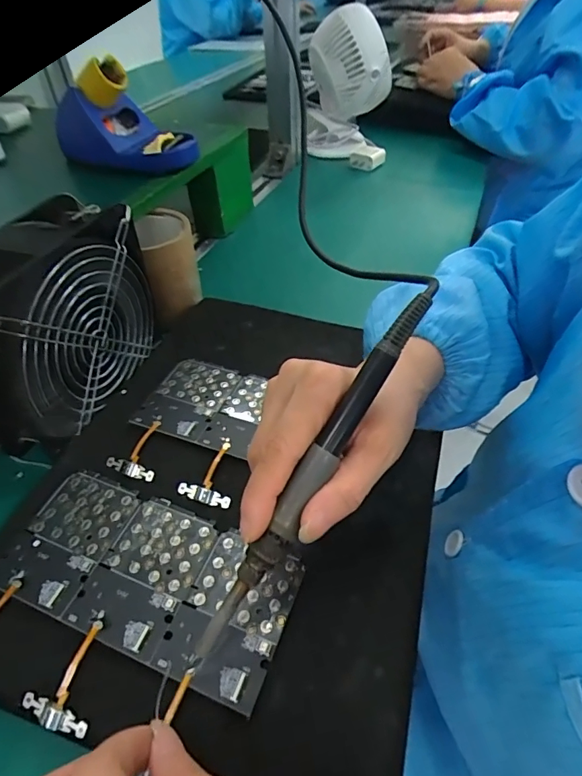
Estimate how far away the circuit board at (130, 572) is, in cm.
25.7
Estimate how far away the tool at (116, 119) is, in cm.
46.9
